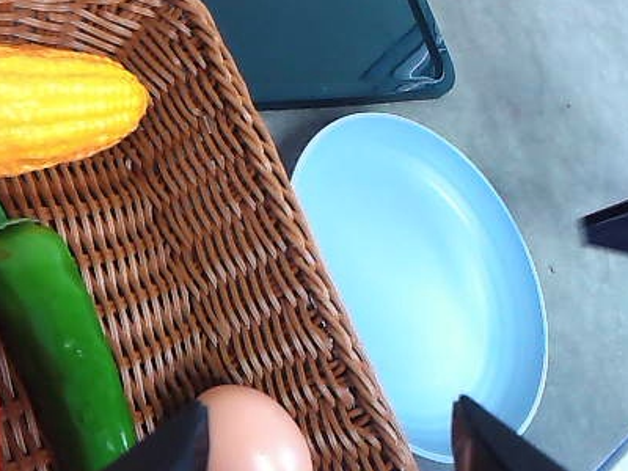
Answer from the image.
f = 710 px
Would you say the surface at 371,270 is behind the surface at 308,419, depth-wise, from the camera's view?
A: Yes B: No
A: Yes
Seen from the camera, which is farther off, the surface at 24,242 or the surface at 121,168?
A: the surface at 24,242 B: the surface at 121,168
B: the surface at 121,168
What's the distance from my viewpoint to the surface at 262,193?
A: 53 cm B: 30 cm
B: 30 cm
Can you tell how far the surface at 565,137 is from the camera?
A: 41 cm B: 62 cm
B: 62 cm
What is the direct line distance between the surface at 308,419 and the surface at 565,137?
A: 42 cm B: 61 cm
A: 42 cm
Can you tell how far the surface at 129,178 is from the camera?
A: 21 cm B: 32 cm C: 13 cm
B: 32 cm
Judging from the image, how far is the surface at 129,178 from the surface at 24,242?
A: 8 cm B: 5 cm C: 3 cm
A: 8 cm
